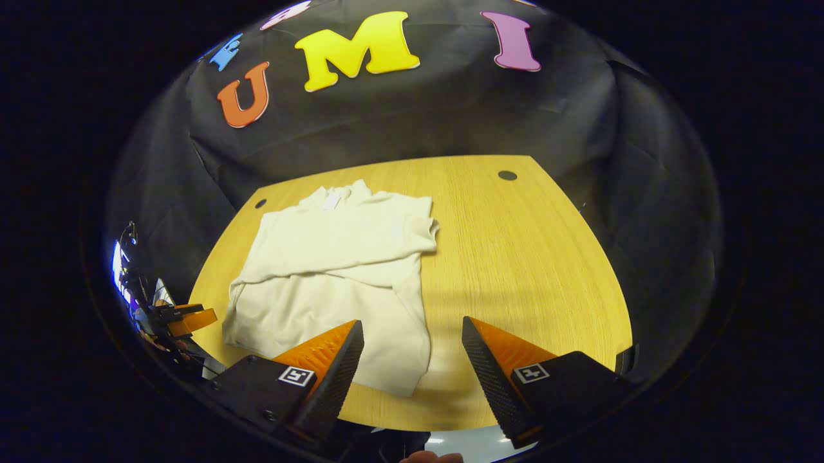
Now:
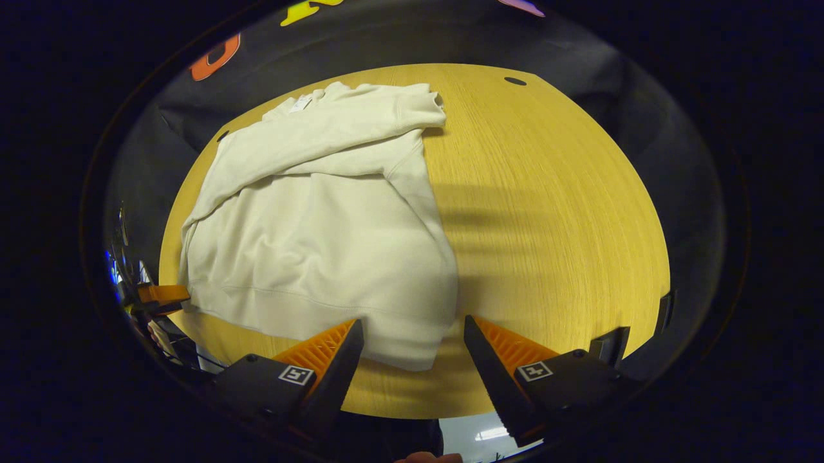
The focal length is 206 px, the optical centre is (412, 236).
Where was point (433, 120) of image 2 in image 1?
[428, 247]
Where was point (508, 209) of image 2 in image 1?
[469, 311]
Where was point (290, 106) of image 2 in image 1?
[322, 199]
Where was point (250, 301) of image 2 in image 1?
hidden
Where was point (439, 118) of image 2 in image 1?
[432, 246]
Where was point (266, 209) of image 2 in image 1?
[313, 295]
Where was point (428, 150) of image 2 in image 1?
[423, 267]
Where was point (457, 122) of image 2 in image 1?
[448, 237]
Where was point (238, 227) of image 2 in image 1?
[289, 301]
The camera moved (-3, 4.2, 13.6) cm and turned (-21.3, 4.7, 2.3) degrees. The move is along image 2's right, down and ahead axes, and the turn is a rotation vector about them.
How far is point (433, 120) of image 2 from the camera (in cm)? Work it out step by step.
Same point in image 1: (428, 247)
Lens distortion: too large to triangulate
Estimated depth ≈ 21.2 cm
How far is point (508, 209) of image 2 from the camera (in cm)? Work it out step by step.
Same point in image 1: (469, 311)
Lens distortion: too large to triangulate
Estimated depth ≈ 18.7 cm
